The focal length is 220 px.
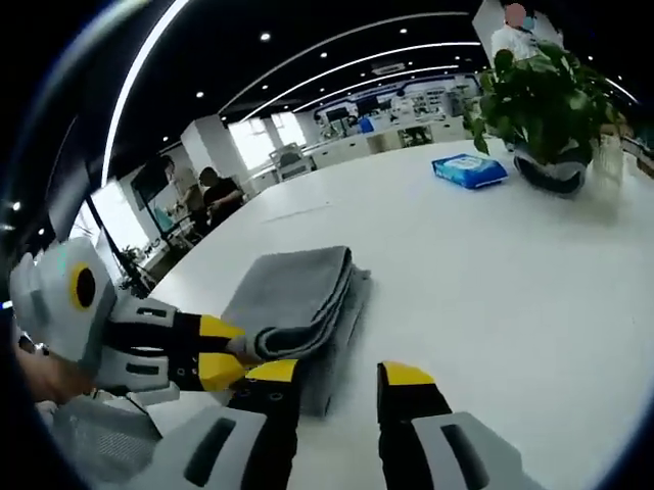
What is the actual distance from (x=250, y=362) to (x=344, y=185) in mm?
613

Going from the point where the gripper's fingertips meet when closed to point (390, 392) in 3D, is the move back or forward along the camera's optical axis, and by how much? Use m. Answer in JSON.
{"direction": "back", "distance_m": 0.056}

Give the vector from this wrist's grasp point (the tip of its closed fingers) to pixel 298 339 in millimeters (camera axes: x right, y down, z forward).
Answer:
(-39, 9, 32)

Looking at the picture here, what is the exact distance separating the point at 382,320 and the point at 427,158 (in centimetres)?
65.4

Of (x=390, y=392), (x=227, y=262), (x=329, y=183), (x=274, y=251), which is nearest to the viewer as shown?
(x=390, y=392)

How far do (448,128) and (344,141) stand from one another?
4.185ft

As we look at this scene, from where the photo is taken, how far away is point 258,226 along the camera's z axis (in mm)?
642

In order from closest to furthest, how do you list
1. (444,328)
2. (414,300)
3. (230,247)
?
(444,328) → (414,300) → (230,247)

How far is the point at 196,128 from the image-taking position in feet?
8.751

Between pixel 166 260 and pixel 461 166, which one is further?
pixel 166 260

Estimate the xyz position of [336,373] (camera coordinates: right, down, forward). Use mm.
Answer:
(2, 100, 166)

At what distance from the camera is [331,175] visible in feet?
2.884

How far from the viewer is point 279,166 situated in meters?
2.602

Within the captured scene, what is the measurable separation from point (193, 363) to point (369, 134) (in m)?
3.027

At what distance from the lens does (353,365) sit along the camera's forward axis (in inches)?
6.68

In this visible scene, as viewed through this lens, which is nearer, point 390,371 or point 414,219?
point 390,371

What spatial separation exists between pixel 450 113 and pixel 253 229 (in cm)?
325.0

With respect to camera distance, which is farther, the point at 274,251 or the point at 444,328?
the point at 274,251

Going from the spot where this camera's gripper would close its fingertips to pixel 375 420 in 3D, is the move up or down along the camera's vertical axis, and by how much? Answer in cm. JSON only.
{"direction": "down", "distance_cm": 6.3}

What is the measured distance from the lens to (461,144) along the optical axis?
70.3 cm

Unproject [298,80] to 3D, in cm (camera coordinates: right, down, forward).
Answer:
(-82.3, -414.1, 372.2)

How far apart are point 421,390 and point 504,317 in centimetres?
13.5

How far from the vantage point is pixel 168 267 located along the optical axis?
159.4 cm

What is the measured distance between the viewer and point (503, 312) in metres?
0.146

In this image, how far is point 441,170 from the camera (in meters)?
0.428

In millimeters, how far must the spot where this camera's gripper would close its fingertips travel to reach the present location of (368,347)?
62

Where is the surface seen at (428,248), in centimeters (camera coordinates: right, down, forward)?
(12.3, -1.1, 26.2)
